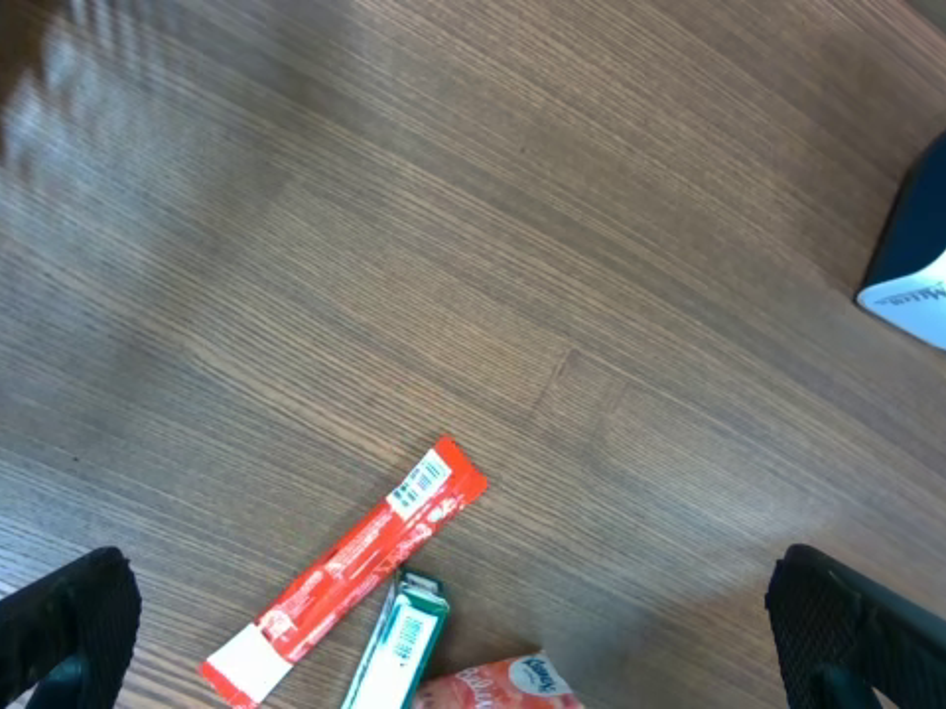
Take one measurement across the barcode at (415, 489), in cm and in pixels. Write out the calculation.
Physical size ≈ 3.2 cm
Endpoints: (396, 511), (441, 461)
Size in pixels = √((441 − 396)² + (511 − 461)²) = 67 px
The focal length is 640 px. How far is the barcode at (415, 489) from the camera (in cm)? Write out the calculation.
Depth = focal length × physical size ÷ size in pixels = 640 × 3.2 ÷ 67 = 30.6 cm
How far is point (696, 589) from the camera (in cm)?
35.0
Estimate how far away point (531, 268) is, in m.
0.328
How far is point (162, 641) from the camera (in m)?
0.292
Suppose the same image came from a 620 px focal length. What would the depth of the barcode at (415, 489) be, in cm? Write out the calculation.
Depth = focal length × physical size ÷ size in pixels = 620 × 3.2 ÷ 67 = 29.6 cm
